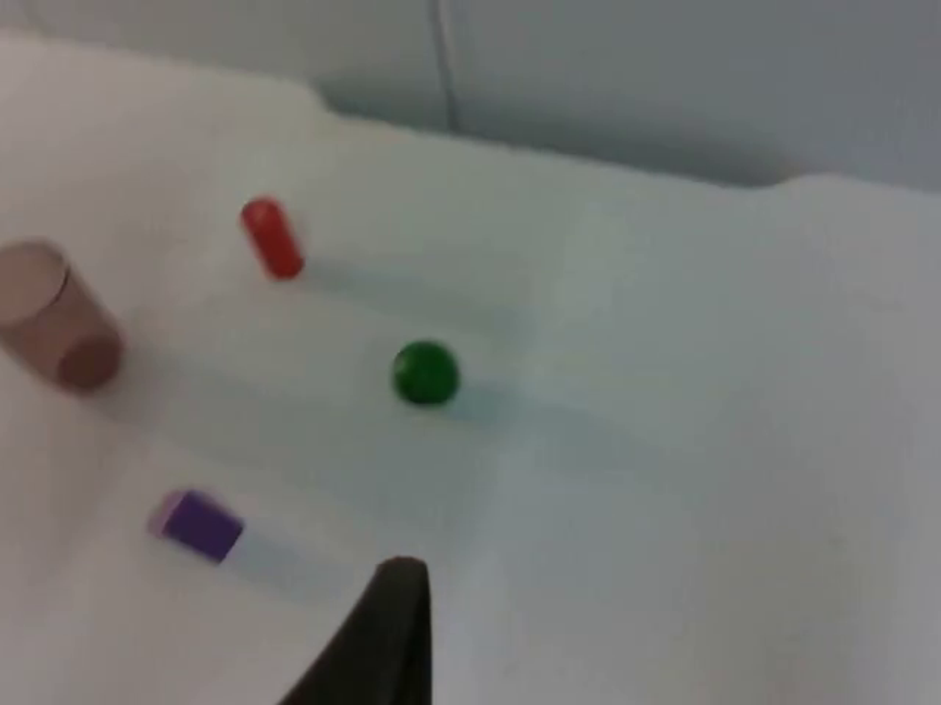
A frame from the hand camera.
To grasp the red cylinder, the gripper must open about 3 centimeters.
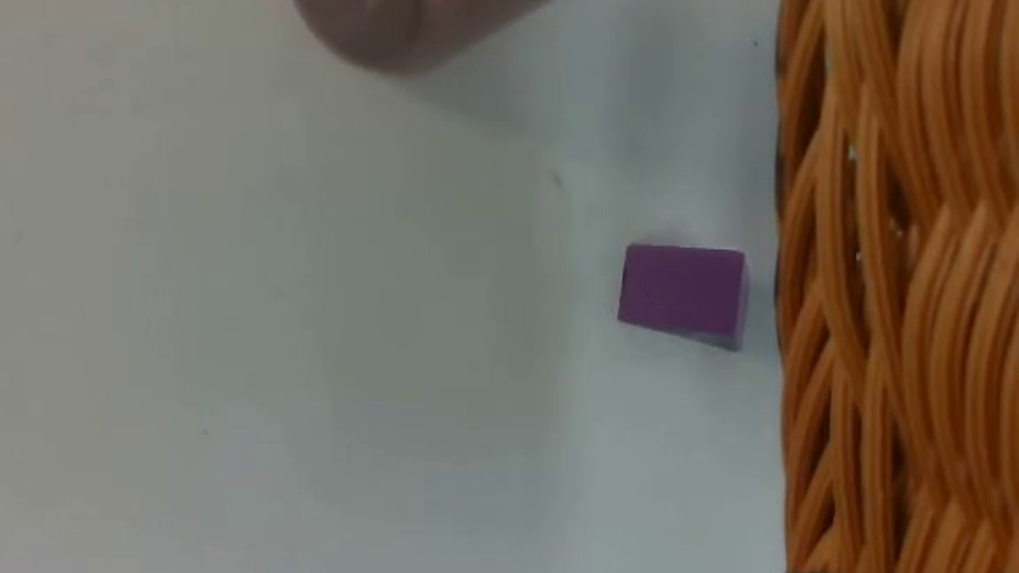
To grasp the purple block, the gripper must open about 3 centimeters.
